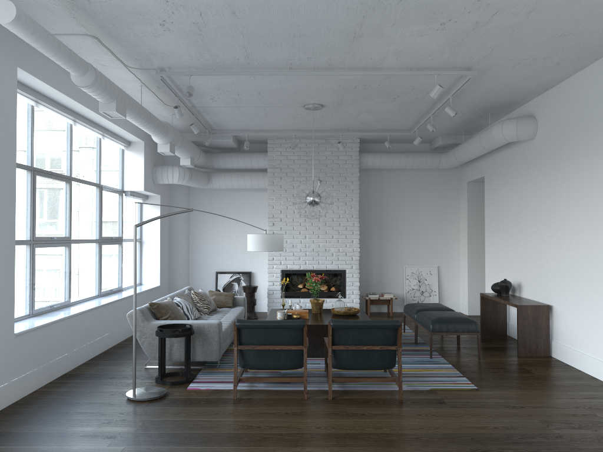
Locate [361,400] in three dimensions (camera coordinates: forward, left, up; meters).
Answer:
(4.57, -0.52, -1.53)

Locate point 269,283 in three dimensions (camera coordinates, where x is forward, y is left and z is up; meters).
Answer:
(9.38, 0.58, -1.03)

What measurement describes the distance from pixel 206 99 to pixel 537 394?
5.09 meters

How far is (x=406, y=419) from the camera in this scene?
13.5 feet

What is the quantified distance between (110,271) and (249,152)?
2723cm

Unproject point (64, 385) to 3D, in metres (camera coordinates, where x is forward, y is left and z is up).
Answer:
(5.04, 2.29, -1.54)

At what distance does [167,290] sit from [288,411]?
5.82 metres

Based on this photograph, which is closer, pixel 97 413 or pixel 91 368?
pixel 97 413

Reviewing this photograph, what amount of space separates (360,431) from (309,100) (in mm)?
4363

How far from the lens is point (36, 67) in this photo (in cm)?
493

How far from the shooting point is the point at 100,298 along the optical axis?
23.5 ft

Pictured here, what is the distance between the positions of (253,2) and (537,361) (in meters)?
4.92

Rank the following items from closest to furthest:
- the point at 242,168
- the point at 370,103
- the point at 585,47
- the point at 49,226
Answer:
the point at 585,47 < the point at 370,103 < the point at 242,168 < the point at 49,226

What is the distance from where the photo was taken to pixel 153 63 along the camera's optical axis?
5398 millimetres

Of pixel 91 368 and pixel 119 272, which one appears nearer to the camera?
pixel 91 368

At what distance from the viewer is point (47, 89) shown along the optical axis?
531cm

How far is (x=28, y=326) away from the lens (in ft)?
16.1

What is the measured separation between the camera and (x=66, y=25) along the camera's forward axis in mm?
4411

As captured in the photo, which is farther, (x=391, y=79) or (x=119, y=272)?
(x=119, y=272)

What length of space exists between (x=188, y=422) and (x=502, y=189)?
5829mm

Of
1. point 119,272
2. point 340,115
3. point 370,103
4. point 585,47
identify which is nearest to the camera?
point 585,47

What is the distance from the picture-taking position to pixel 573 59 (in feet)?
17.2

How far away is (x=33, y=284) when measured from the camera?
18.0ft
